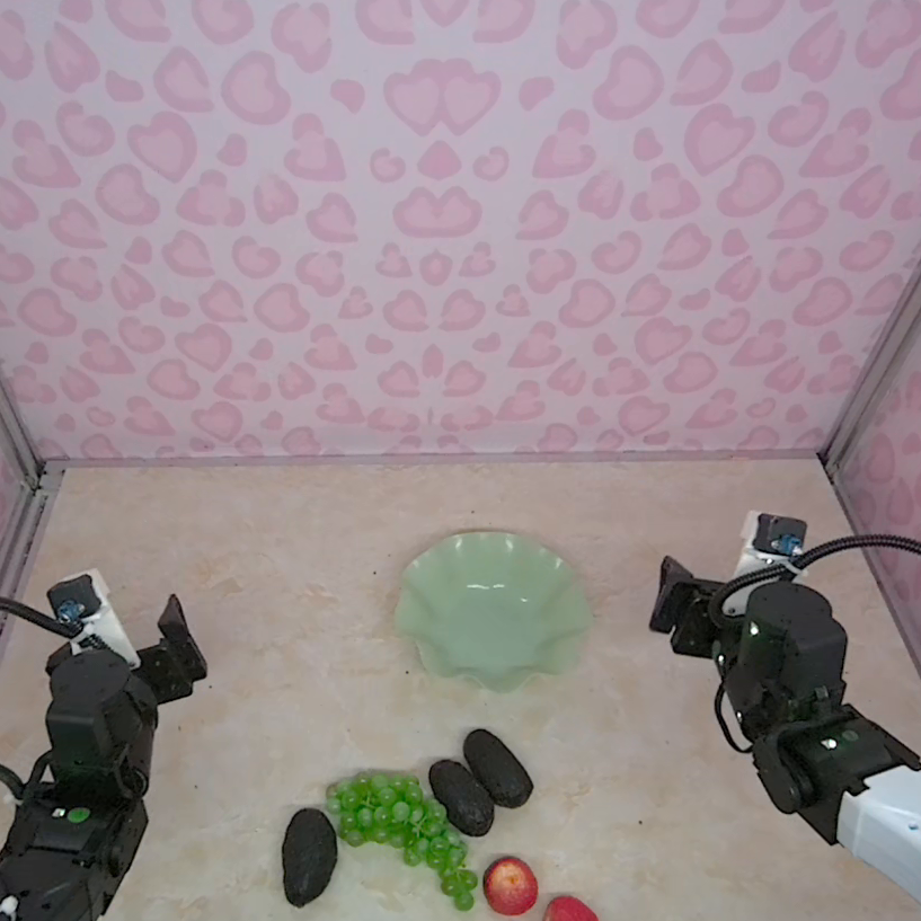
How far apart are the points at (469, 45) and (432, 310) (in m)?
0.31
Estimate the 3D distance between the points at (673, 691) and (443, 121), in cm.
69.4
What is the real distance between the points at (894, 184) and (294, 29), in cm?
68.5
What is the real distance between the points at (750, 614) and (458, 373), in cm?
63.4
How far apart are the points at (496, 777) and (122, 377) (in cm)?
72.5
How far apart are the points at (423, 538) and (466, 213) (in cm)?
41.2
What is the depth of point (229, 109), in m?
0.90
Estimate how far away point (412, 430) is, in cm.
123.5
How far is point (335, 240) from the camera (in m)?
1.01
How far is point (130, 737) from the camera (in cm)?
63.8
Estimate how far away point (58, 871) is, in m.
0.56
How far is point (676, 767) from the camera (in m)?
0.93
